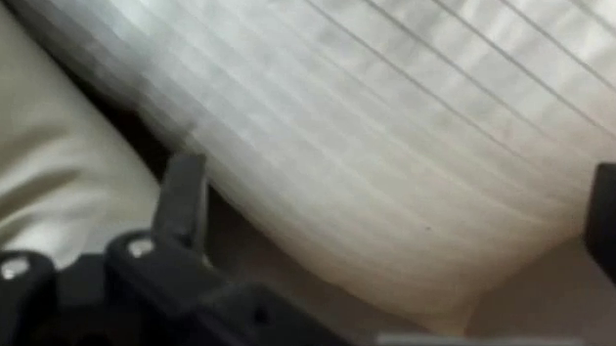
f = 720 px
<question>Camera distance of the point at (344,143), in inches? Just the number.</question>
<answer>10.8</answer>
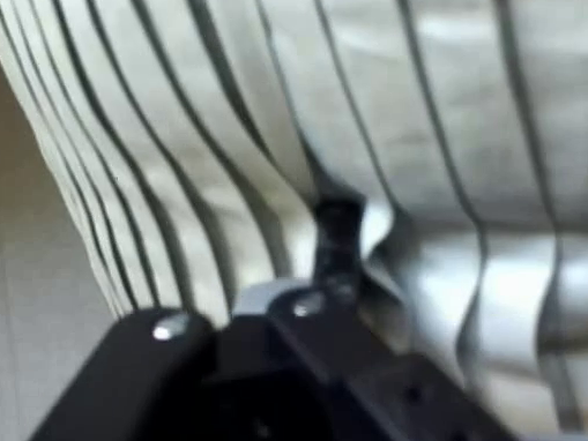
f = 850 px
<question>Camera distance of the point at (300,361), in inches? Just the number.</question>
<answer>4.3</answer>
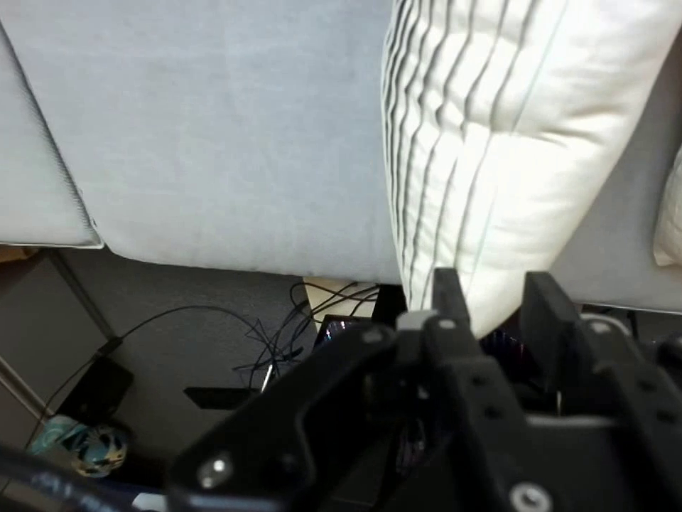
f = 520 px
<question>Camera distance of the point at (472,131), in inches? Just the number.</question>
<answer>10.3</answer>
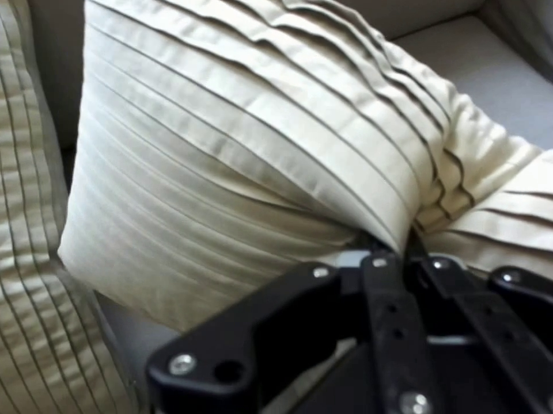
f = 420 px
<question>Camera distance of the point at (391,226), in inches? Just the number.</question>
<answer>5.6</answer>
